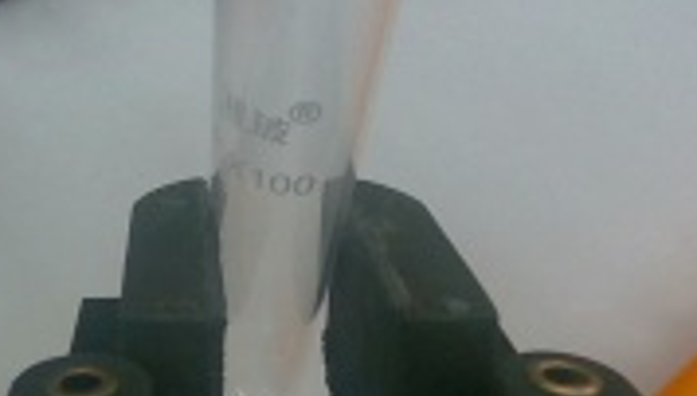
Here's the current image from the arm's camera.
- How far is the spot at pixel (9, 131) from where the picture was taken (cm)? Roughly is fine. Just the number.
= 27
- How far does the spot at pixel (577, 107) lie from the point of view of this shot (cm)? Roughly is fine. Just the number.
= 31
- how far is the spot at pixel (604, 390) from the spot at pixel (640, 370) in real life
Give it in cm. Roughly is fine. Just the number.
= 18
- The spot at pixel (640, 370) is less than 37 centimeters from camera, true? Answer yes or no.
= yes
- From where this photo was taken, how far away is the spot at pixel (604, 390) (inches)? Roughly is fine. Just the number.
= 3
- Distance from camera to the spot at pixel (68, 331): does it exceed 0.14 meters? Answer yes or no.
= yes
